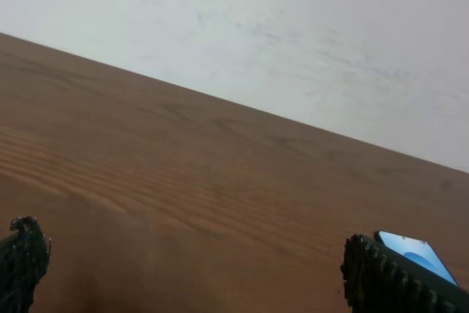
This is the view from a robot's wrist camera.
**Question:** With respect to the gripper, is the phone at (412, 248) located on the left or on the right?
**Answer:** Right.

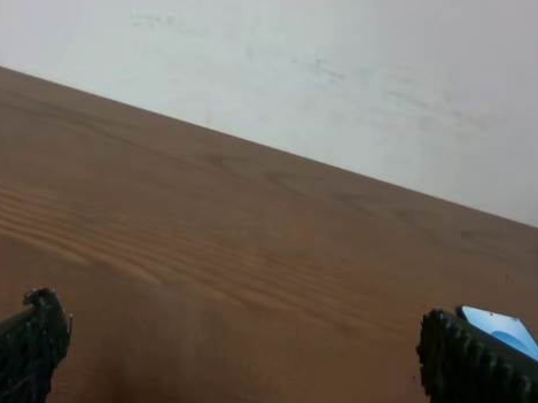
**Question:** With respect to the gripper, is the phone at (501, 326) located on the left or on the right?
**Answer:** Right.

